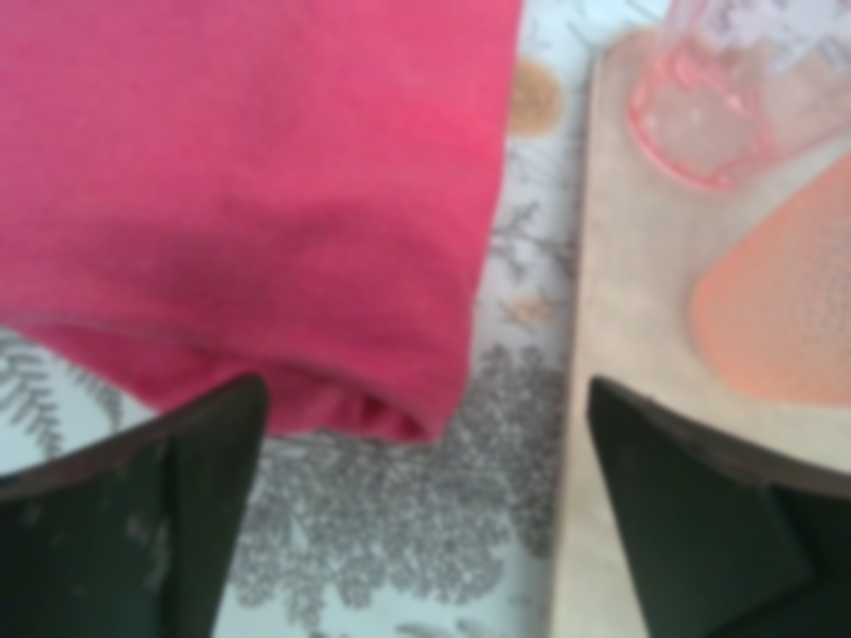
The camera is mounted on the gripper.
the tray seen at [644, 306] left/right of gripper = right
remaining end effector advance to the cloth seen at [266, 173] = 34mm
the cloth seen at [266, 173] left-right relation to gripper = left
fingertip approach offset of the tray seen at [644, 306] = 45mm
